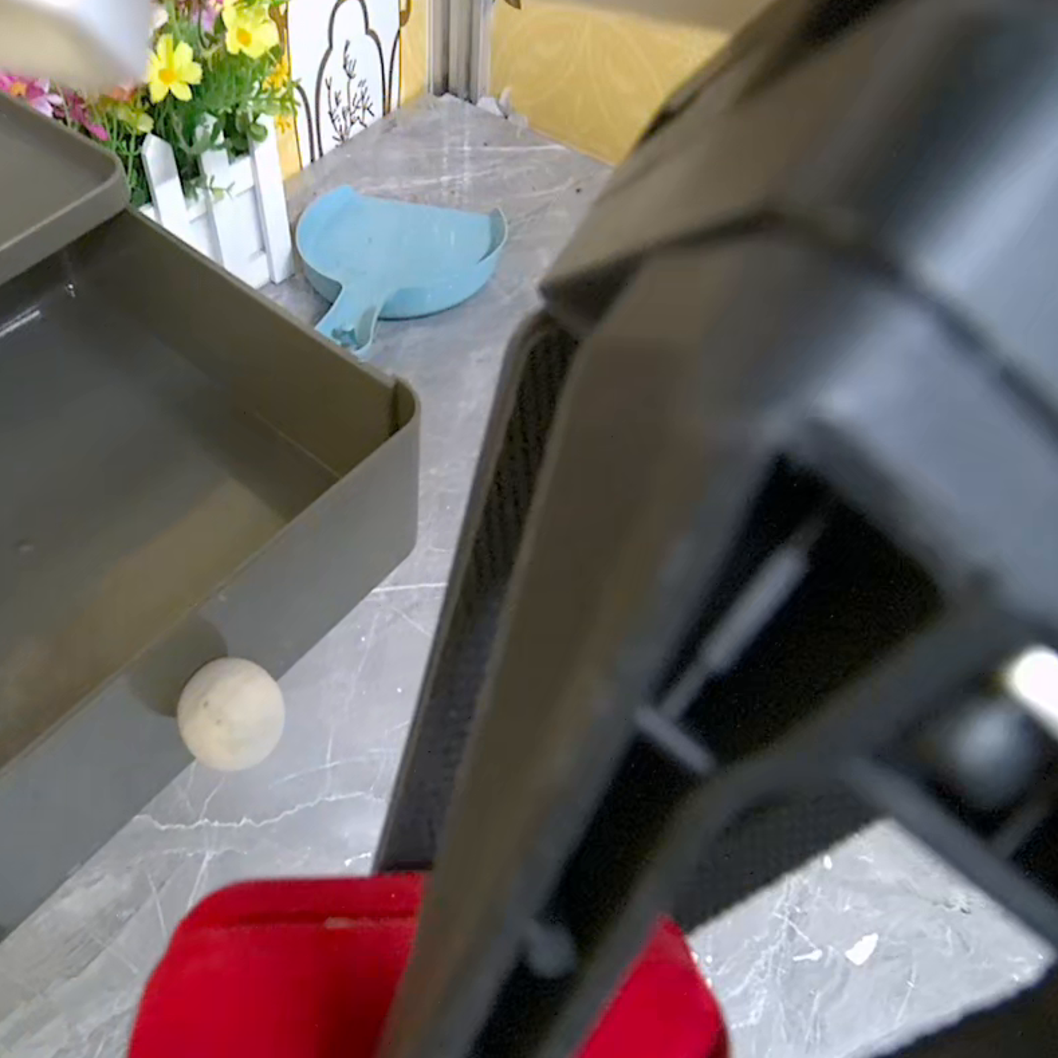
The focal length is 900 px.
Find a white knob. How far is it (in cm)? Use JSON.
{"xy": [233, 696], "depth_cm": 23.5}
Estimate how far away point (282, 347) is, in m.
0.296
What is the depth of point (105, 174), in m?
0.307
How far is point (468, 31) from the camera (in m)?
0.764
